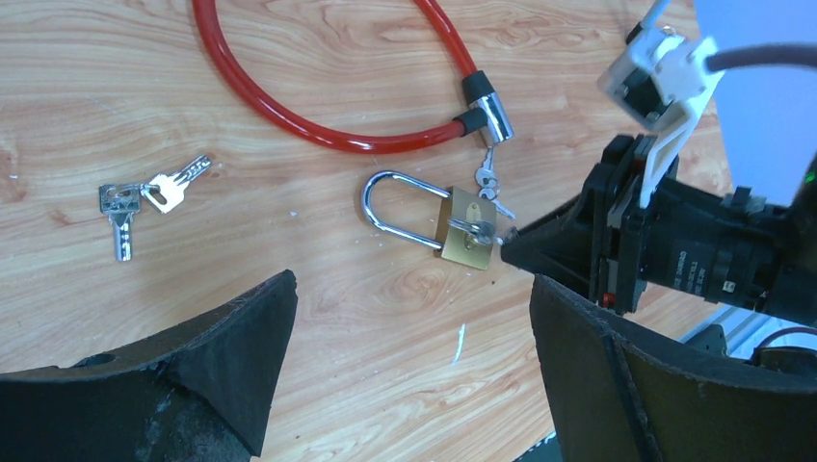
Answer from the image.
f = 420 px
Q: In Hebrew reading order, which of the padlock located at 466,207 or the key located at 163,192 would be read first?
A: the padlock
Q: Suppose a gust pushed the padlock located at 466,207 leftward in the camera's view. Would that bring it nearer to the key located at 163,192 side to side?
A: yes
